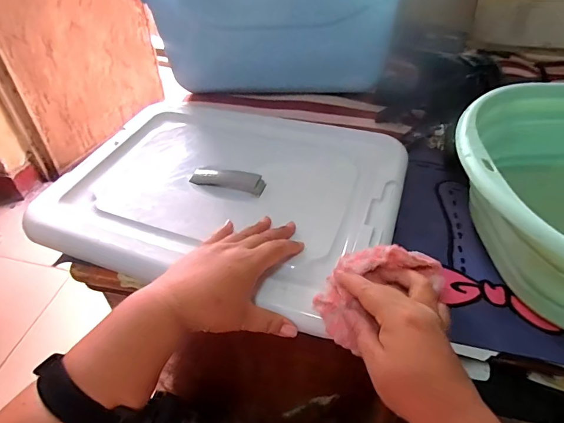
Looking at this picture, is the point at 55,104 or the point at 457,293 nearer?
the point at 457,293

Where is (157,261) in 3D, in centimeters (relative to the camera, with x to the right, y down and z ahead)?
(-13.8, 5.6, 43.0)

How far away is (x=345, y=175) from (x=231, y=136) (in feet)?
0.627

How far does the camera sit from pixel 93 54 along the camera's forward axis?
1.734 metres

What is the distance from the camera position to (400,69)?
67.4 cm

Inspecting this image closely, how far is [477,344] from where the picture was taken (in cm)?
37.1

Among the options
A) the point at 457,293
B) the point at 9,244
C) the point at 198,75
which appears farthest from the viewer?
the point at 9,244

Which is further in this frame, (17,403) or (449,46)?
(449,46)

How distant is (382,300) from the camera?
1.087ft

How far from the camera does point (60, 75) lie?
5.334 feet

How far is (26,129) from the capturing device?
1531mm

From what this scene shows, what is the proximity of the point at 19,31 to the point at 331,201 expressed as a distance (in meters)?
1.544

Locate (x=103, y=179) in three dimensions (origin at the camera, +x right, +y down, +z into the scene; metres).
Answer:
(-0.238, -0.042, 0.521)

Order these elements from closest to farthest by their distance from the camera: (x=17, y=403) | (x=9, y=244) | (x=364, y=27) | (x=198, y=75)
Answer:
(x=17, y=403) → (x=364, y=27) → (x=198, y=75) → (x=9, y=244)

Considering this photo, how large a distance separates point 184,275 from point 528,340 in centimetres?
32.7

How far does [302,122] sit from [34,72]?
1.396 metres

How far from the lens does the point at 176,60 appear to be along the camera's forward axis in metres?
0.699

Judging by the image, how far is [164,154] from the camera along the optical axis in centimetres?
55.8

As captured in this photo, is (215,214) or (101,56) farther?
(101,56)

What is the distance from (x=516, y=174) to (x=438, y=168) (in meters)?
0.101

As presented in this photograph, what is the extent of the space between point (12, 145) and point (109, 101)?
1.688ft

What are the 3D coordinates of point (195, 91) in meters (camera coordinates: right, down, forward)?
(-0.164, -0.228, 0.742)

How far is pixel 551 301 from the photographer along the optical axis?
0.352m
